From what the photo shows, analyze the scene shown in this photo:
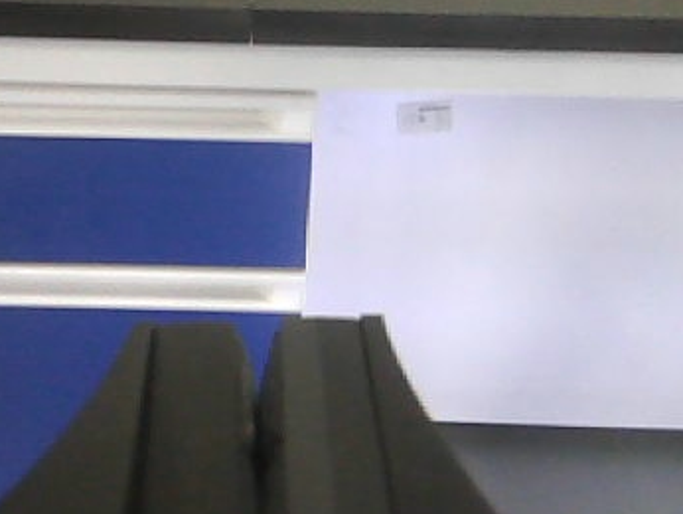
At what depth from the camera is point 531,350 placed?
1.222 meters

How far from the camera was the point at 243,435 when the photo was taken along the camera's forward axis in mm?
100

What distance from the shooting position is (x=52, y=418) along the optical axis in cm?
76.7

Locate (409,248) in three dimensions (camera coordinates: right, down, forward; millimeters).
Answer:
(77, -11, 1118)

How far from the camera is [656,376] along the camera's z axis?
1.257 meters

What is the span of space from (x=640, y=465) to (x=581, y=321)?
225mm

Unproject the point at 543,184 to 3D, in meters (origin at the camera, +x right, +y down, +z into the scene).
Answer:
(0.218, -0.079, 1.074)

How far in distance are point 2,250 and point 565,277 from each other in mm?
693

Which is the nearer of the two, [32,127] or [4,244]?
[32,127]

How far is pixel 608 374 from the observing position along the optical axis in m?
1.251

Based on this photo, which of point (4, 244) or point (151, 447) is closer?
point (151, 447)

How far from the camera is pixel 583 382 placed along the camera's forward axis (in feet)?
4.121

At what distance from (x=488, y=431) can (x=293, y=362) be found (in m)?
1.238

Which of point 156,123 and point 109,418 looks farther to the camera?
point 156,123

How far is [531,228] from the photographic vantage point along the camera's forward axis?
43.67 inches

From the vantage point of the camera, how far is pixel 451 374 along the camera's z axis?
4.067ft

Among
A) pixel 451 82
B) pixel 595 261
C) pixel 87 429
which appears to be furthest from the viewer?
pixel 595 261

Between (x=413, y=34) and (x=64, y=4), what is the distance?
20.4 centimetres

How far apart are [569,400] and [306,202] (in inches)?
28.12

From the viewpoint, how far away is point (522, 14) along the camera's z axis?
22.09 inches

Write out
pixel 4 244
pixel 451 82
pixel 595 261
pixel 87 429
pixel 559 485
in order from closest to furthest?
1. pixel 87 429
2. pixel 451 82
3. pixel 4 244
4. pixel 595 261
5. pixel 559 485

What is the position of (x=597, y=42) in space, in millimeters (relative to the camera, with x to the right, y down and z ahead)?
(149, -126, 576)

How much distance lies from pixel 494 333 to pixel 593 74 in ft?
2.093
